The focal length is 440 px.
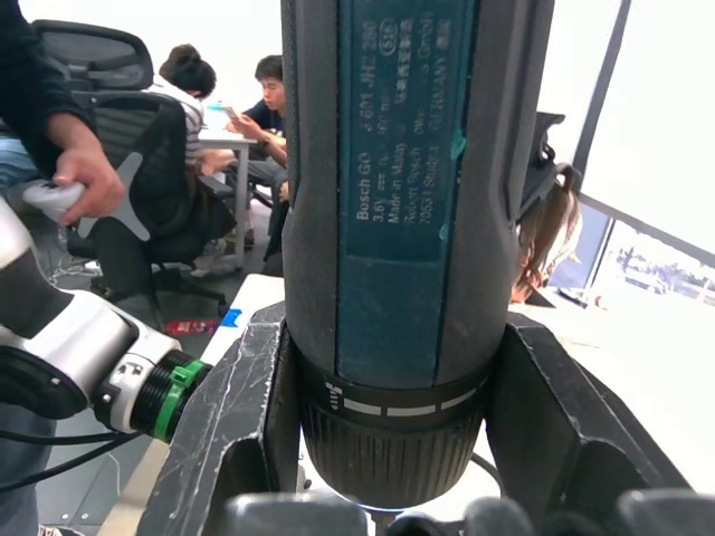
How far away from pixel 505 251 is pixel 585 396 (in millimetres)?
23

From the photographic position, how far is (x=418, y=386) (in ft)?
0.224

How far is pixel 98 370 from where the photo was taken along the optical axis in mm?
266

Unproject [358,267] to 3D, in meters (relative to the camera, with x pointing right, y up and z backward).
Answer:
(0.000, 0.000, -0.062)

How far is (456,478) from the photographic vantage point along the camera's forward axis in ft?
0.291

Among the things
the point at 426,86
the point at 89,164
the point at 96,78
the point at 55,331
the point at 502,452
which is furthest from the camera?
the point at 96,78

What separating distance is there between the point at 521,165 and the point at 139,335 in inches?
11.51

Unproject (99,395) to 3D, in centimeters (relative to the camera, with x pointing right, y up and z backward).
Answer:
(-15.8, -7.8, -26.5)

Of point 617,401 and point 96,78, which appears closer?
point 617,401

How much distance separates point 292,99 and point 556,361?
55 mm

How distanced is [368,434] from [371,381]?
1.2cm

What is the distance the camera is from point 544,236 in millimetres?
1242

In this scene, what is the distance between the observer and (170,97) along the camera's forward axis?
120.6 centimetres

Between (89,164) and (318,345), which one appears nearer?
(318,345)

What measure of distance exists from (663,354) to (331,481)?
2.029ft

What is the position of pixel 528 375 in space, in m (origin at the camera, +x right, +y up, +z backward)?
(0.026, -0.017, -0.067)

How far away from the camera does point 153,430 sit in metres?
0.272

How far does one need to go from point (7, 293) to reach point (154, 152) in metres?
1.142

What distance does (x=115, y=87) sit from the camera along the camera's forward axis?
3.729 feet

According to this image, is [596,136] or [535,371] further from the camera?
[596,136]

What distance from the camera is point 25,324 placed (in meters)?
0.251

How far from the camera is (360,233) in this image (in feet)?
0.198

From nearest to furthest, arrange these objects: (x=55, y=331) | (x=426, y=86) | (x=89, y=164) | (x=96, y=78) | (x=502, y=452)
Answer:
(x=426, y=86) → (x=502, y=452) → (x=55, y=331) → (x=89, y=164) → (x=96, y=78)
